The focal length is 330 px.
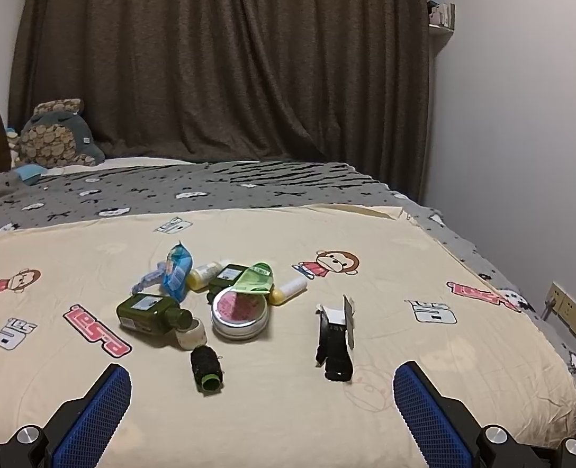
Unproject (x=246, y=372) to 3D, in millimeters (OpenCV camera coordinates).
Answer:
(-42, 142, 311)

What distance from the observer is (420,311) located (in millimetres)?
422

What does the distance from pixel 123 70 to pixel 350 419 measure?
1923mm

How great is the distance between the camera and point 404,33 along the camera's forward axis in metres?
1.615

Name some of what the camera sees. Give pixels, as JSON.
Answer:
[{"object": "wall socket", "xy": [570, 312]}]

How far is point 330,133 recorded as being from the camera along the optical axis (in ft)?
5.931

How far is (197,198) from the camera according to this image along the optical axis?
34.62 inches

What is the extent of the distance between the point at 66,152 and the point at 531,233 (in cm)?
236.2

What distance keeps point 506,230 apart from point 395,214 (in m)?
0.945

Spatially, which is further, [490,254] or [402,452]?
[490,254]

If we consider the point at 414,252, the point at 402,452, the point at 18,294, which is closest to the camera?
the point at 402,452

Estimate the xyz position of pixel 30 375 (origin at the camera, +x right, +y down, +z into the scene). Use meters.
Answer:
(-0.291, 0.151, 0.257)

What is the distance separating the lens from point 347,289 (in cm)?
47.6

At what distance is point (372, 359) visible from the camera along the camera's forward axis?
33.3 cm

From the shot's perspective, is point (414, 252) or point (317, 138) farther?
point (317, 138)

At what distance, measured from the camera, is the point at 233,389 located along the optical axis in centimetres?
28.8

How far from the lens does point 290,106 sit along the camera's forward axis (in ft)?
5.312

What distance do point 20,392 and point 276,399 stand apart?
285mm
